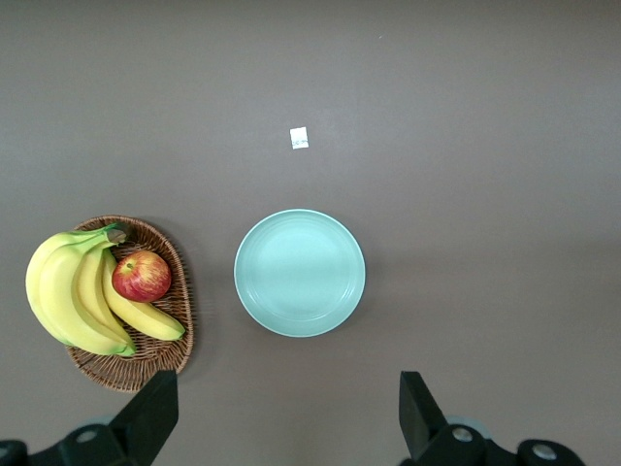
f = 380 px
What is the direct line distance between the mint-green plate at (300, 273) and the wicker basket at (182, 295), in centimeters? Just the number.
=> 18.4
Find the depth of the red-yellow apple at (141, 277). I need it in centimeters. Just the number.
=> 52.1
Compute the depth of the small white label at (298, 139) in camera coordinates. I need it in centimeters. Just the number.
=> 56.4
